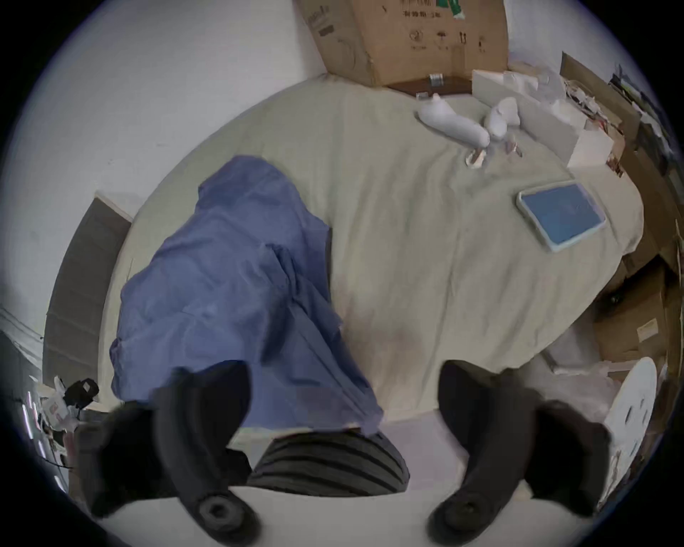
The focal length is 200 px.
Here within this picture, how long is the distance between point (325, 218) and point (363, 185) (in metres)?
0.061

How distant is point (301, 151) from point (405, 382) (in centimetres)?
35.3

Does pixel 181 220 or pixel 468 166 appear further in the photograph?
pixel 181 220

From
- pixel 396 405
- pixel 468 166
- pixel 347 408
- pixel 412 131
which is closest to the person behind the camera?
pixel 396 405

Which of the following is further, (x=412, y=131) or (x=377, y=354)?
(x=412, y=131)

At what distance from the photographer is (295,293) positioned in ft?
0.663

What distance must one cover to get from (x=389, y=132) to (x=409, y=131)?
0.030 meters

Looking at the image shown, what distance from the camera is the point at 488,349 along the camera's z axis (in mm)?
125

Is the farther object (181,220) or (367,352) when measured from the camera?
(181,220)

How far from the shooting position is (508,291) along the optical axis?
13.5 centimetres

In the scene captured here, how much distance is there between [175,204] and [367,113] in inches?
21.92

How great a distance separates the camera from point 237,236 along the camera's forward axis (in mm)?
240

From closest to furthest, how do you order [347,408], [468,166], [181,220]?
[347,408]
[468,166]
[181,220]

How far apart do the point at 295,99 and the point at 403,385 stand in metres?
0.777

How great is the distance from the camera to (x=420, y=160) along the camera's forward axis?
0.217 metres

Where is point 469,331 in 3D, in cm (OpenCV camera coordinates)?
(10.0, 4.5, 13.5)

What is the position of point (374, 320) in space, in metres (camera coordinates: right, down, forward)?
(0.027, 0.038, 0.161)

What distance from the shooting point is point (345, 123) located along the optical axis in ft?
0.995

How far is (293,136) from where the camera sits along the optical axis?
336mm

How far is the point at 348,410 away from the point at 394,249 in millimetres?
151

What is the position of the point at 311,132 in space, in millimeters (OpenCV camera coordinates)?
(-59, -270, 322)

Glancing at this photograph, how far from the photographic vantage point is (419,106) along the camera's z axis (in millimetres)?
278

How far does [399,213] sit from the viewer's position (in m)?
0.194
